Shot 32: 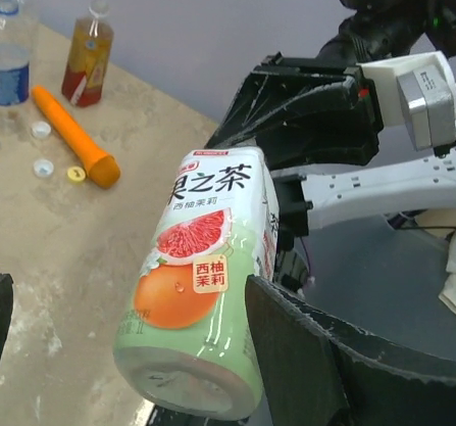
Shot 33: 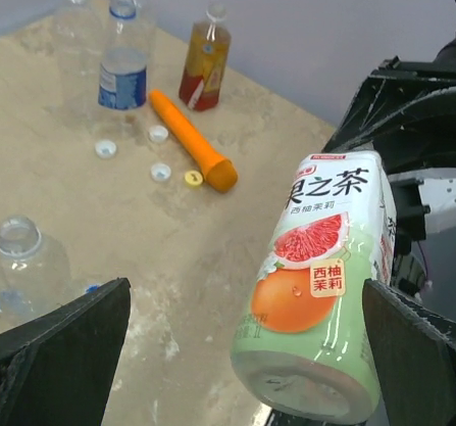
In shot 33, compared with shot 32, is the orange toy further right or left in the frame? right
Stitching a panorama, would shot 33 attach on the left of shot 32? yes
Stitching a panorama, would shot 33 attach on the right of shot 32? no
